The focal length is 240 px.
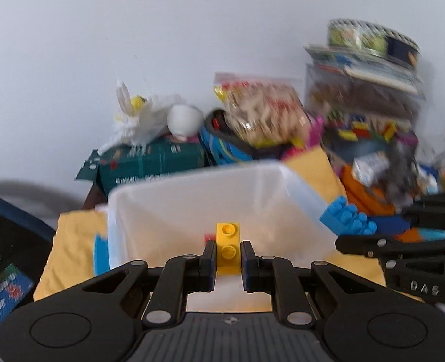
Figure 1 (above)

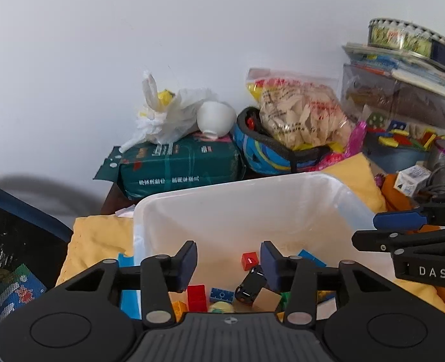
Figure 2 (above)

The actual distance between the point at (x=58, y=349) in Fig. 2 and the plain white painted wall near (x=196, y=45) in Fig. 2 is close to 24.5 inches.
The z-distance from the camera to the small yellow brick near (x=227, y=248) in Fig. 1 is 5.3 inches.
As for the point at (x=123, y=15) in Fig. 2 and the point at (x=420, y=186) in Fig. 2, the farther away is the point at (x=123, y=15) in Fig. 2.
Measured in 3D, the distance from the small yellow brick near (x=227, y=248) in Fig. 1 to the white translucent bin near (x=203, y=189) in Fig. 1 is 8.4 inches.
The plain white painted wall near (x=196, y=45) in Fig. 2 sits 20.8 inches from the camera.
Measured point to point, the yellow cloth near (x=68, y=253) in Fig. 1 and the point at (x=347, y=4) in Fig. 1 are 39.2 inches apart.
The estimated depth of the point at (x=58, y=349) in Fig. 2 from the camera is 1.5 inches.
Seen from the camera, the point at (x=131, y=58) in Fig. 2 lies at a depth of 20.5 inches.
